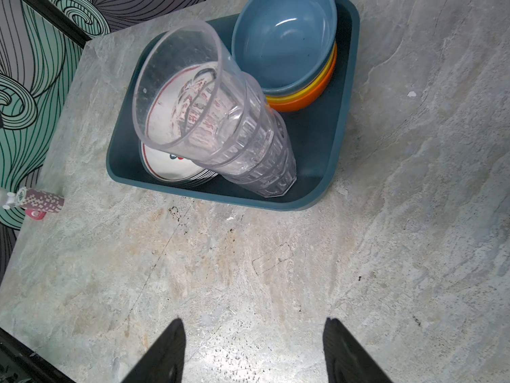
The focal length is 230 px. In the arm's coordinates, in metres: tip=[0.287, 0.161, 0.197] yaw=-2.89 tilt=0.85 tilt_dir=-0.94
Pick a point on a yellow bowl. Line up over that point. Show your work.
Yellow bowl: at (299, 95)
Where the gripper would land: (316, 296)
Gap right in the image ≈ 0.009 m, after correcting for the viewing angle (in raw pixels, the point is left of the landing spot)
Gap up in the image ≈ 0.202 m
Image right, in the arm's axes = (cos(yaw), sin(yaw)) = (cos(-2.89), sin(-2.89)) = (-0.969, -0.249)
Image up, in the arm's axes = (-sin(yaw), cos(yaw)) = (0.249, -0.969)
Move = gap right * image right + gap up * image up = 0.009 * (-0.969, -0.249) + 0.202 * (0.249, -0.969) = (0.042, -0.198) m
New position = tip + move = (0.287, 0.161) + (0.042, -0.198) = (0.329, -0.037) m
Length of the move = sqrt(0.042^2 + (-0.198)^2) = 0.202 m
Already lined up (within 0.02 m)? 0.202 >= 0.02, so no
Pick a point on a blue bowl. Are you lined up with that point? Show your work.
Blue bowl: at (283, 34)
Where the gripper would land: (316, 296)
Gap right in the image ≈ -0.005 m
Gap up in the image ≈ 0.287 m
Image right, in the arm's axes = (cos(yaw), sin(yaw)) = (cos(-2.89), sin(-2.89)) = (-0.969, -0.249)
Image up, in the arm's axes = (-sin(yaw), cos(yaw)) = (0.249, -0.969)
Move = gap right * image right + gap up * image up = -0.005 * (-0.969, -0.249) + 0.287 * (0.249, -0.969) = (0.076, -0.277) m
New position = tip + move = (0.287, 0.161) + (0.076, -0.277) = (0.363, -0.116) m
Length of the move = sqrt(0.076^2 + (-0.277)^2) = 0.287 m
Lined up (within 0.02 m)? 0.287 >= 0.02, so no
